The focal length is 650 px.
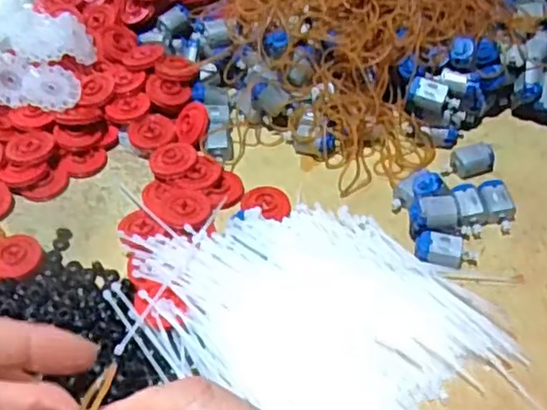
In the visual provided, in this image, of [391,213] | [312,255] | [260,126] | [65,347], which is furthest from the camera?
[260,126]

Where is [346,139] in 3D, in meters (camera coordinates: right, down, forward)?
(0.052, -0.046, 0.464)

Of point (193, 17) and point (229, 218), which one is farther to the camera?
point (193, 17)

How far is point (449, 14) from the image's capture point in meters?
0.462

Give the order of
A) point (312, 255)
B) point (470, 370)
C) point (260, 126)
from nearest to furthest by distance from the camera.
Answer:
point (470, 370), point (312, 255), point (260, 126)

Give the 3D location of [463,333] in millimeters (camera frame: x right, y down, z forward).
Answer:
(108, 73, 368)

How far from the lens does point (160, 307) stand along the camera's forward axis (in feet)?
1.197

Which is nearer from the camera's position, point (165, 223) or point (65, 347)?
point (65, 347)

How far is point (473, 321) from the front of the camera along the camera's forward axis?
0.374 m

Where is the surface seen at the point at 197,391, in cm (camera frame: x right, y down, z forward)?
(-2.4, 5.9, 20.3)

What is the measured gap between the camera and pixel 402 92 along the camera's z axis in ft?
1.516

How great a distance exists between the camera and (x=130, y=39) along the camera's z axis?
512mm

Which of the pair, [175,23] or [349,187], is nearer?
[349,187]

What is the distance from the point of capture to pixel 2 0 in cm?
47.3

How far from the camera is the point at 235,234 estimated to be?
15.53 inches

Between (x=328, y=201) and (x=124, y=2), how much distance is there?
24.7 cm

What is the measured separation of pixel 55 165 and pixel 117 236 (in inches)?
3.05

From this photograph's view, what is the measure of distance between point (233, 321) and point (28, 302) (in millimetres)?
116

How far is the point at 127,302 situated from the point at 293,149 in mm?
169

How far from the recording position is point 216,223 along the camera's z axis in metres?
0.401

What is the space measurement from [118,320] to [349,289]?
13.3 cm

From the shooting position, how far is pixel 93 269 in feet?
1.303
